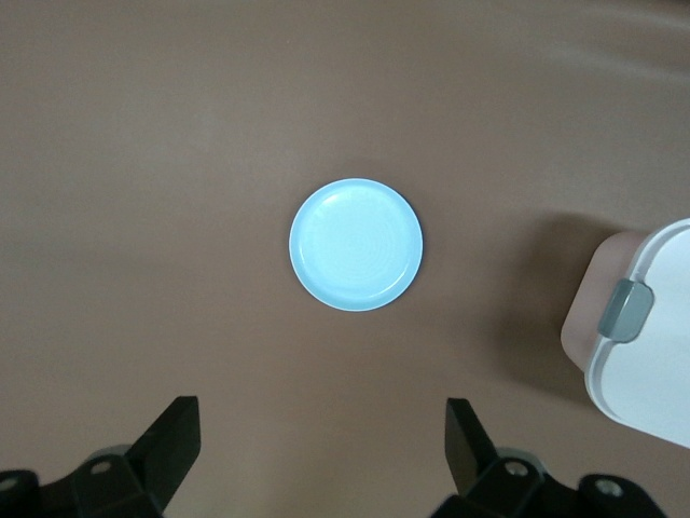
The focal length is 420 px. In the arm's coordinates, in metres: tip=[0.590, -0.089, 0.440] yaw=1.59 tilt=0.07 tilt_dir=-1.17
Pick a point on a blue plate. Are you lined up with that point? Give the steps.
Blue plate: pixel (356, 234)
Where the gripper would land: (361, 272)
Error right in the image ≈ -0.006 m
Error up in the image ≈ 0.053 m
Image right, in the arm's axes = (cos(yaw), sin(yaw)) = (cos(1.59), sin(1.59)) = (-0.019, 1.000)
Image up, in the arm's axes = (-sin(yaw), cos(yaw)) = (-1.000, -0.019)
Move = error right * image right + error up * image up = -0.006 * (-0.019, 1.000) + 0.053 * (-1.000, -0.019) = (-0.053, -0.007) m
New position = tip + move = (0.590, -0.089) + (-0.053, -0.007) = (0.537, -0.096) m
Length of the move = sqrt((-0.053)^2 + (-0.007)^2) = 0.053 m
Lined up (within 0.02 m)? 0.053 >= 0.02, so no
